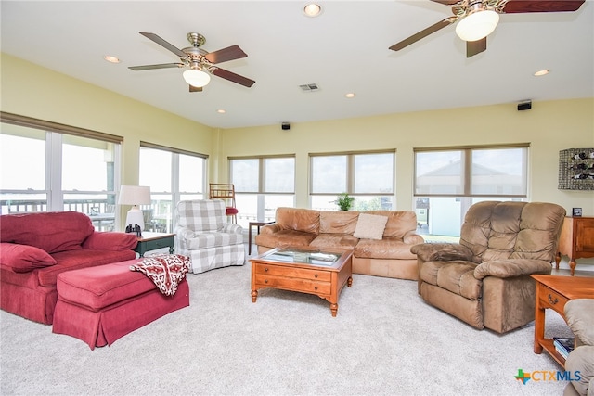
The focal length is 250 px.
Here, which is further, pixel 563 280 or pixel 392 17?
pixel 392 17

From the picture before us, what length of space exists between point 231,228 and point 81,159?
2317 millimetres

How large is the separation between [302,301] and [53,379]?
1.89m

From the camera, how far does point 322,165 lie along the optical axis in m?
5.41

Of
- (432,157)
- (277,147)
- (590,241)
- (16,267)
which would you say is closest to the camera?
(16,267)

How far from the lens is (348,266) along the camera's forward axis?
9.48 ft

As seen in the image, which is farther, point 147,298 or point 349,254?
point 349,254

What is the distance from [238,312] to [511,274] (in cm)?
228

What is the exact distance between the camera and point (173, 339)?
1.93 meters

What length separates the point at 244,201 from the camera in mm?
6031

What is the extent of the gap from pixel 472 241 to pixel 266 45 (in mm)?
3013

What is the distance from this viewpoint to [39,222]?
2.52m

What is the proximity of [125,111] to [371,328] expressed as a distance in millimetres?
4532

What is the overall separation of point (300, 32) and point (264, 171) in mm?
3679

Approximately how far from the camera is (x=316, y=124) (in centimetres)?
529

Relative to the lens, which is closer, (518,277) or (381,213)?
(518,277)

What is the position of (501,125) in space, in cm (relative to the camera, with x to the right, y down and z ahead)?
(337, -119, 415)

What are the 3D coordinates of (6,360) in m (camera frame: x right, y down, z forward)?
(-1.92, 1.07, 1.67)

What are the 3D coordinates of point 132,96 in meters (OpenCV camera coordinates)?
(-2.61, -1.60, 3.99)

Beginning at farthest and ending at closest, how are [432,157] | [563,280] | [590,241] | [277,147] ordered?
[277,147]
[432,157]
[590,241]
[563,280]

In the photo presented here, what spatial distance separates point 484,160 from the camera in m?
4.38

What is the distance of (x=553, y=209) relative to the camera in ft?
7.30

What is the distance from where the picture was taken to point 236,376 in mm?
1567
